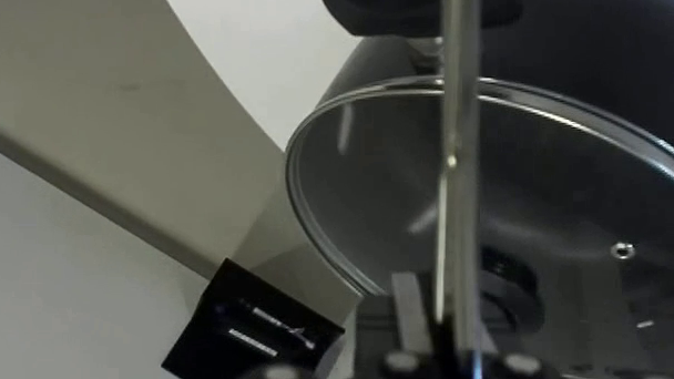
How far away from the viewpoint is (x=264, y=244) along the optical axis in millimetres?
1292

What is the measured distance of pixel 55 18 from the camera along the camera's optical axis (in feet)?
4.77

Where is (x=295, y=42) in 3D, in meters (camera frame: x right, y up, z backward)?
(-0.027, 0.094, -0.528)

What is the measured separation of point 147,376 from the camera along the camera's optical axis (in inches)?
46.56

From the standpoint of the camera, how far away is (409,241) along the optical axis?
0.44m

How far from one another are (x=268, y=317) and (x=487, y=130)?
36.36 inches

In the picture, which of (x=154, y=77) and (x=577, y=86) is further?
(x=154, y=77)

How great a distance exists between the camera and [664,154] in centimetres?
32.1

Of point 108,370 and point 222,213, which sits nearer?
point 108,370

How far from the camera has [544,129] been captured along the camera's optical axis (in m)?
0.33

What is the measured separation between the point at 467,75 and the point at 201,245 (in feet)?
3.92

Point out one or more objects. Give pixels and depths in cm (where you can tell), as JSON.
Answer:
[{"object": "long metal spoon", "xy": [461, 103], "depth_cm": 14.4}, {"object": "glass lid", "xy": [589, 190]}]

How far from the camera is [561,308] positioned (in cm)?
41.0

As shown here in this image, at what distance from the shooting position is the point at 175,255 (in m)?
1.29

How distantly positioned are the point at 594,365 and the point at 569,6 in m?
0.19

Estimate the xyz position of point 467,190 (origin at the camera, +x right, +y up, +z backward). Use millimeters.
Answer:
(22, 0, -145)

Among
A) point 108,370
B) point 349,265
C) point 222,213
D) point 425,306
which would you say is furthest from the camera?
point 222,213

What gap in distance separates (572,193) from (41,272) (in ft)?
3.40
